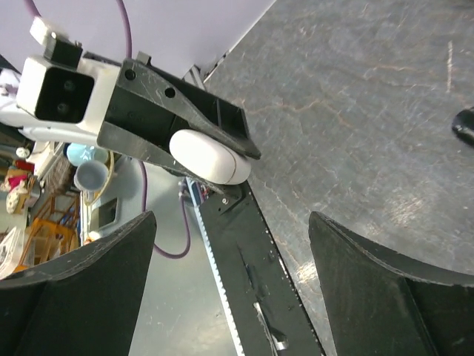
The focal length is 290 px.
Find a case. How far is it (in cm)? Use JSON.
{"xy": [211, 157], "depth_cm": 17.6}
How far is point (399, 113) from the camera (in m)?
0.37
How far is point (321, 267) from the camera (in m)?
0.13
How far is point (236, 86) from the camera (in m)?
0.60
